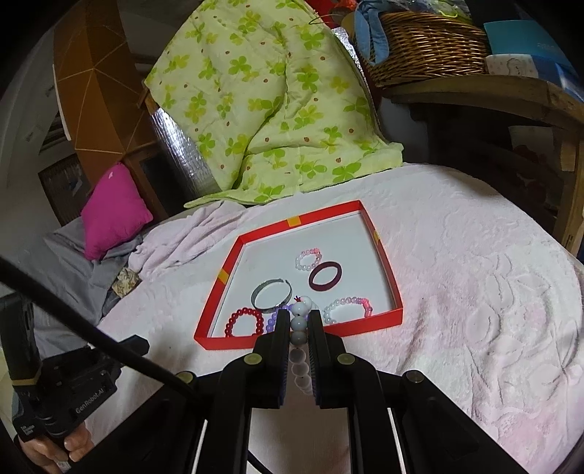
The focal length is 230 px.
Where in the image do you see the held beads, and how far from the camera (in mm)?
(300, 323), 121 mm

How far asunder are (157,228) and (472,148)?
4.211 ft

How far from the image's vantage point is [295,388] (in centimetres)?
20.5

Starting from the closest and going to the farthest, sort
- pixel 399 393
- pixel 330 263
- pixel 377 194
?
1. pixel 399 393
2. pixel 330 263
3. pixel 377 194

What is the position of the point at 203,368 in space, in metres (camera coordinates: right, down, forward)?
(-0.129, 0.155, 0.265)

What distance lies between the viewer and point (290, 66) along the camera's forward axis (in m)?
0.646

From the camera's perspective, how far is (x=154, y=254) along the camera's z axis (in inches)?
25.31

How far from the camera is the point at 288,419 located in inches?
7.07

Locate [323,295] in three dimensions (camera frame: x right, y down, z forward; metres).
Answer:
(0.036, 0.051, 0.294)

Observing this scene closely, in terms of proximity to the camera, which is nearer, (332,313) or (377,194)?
(332,313)

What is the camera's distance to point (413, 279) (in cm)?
26.6

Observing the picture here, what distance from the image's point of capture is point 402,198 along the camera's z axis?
0.426 m

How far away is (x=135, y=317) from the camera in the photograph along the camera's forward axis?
0.443 meters

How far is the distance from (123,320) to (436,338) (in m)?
0.676

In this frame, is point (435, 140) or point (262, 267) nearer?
point (262, 267)

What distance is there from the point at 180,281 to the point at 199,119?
2.452 feet

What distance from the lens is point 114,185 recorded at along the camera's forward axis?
27.37 inches

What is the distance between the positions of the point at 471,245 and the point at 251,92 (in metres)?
0.878
